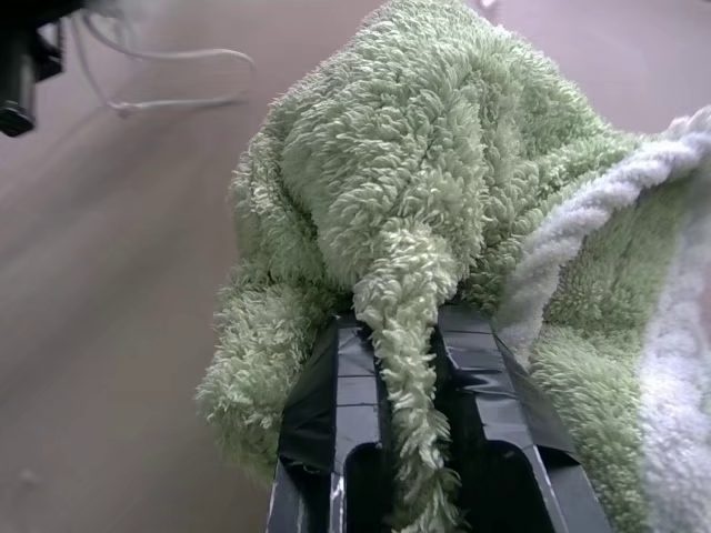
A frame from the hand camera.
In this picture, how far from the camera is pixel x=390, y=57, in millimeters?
93 millimeters.
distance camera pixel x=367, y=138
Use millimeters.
86 millimeters.
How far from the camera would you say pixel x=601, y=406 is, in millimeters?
74 millimeters.
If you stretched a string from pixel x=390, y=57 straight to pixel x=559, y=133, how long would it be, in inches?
1.7 inches.
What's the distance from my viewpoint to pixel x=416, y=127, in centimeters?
8.5 centimeters.
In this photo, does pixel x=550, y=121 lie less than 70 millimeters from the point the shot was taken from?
No.
